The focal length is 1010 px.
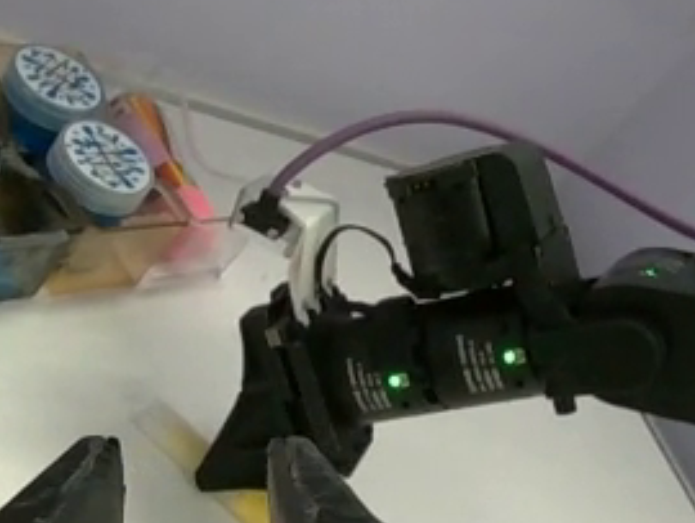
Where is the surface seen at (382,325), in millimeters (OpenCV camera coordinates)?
(16, 32, 497)

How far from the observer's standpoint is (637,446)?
912 millimetres

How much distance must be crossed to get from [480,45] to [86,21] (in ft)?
1.21

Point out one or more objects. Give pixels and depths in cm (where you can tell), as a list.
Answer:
- amber bin [75,258]: 57.9 cm
- clear bin [220,240]

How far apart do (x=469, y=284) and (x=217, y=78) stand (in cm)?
48.5

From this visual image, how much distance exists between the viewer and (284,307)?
20.17 inches

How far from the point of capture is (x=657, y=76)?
1.08 meters

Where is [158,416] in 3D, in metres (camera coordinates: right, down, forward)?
(-0.113, 0.092, 0.586)

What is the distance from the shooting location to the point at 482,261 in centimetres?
46.5

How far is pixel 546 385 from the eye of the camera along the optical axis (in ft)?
1.51

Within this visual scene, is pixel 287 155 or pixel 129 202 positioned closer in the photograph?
pixel 129 202

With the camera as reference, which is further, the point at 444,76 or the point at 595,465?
the point at 444,76

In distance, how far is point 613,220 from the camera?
1.10 m

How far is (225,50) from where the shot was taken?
34.37 inches

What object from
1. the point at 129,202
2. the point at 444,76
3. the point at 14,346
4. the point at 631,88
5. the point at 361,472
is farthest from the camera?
the point at 631,88

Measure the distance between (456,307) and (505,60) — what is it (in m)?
0.56

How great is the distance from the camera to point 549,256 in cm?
46.7

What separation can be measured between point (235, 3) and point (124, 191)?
12.00 inches
